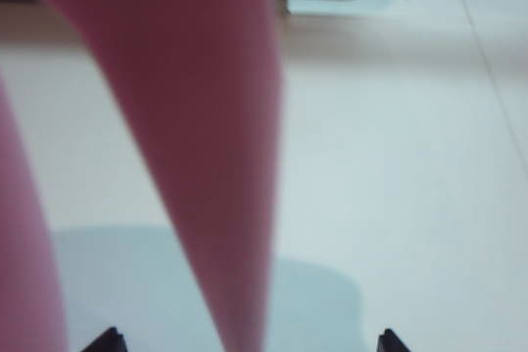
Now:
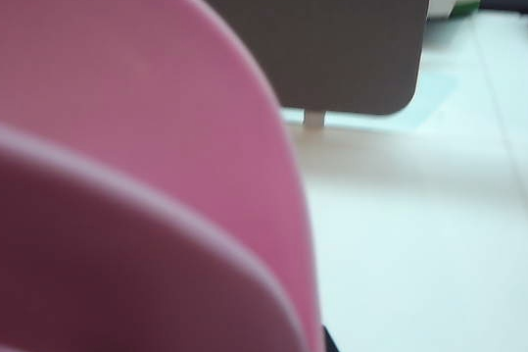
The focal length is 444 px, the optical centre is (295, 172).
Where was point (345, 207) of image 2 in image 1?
[317, 84]
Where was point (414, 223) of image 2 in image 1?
[386, 93]
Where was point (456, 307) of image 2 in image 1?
[429, 159]
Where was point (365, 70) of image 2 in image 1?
out of view
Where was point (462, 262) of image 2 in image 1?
[433, 122]
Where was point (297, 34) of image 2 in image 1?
out of view
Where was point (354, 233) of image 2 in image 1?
[328, 106]
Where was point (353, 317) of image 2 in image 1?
[333, 174]
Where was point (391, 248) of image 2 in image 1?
[365, 116]
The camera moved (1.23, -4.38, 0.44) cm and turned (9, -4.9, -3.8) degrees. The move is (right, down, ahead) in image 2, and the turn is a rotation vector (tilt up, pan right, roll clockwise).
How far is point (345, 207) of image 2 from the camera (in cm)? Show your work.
Match in image 1: (317, 84)
Lens distortion: small
Without the rotation = (317, 84) rotated by (-9, 4.9, 3.8) degrees = (358, 157)
Shift in y = 157 − 207 = -50 px
Pixels from centre = 157 − 172 = -15 px
Depth = (focal length × move down − pixels from centre × move ahead) ÷ shift = (444 × (-4.38) − (-15) × 0.44) ÷ (-50) = (-1944.72 − (-6.6)) ÷ (-50) = -1938.12 ÷ (-50) = 38.8 cm
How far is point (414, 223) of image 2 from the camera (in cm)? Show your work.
Match in image 1: (386, 93)
Lens distortion: small
Without the rotation = (386, 93) rotated by (-9, 4.9, 3.8) degrees = (428, 170)
Shift in y = 170 − 223 = -53 px
Pixels from centre = 170 − 172 = -2 px
Depth = (focal length × move down − pixels from centre × move ahead) ÷ shift = (444 × (-4.38) − (-2) × 0.44) ÷ (-53) = (-1944.72 − (-0.88)) ÷ (-53) = -1943.84 ÷ (-53) = 36.7 cm
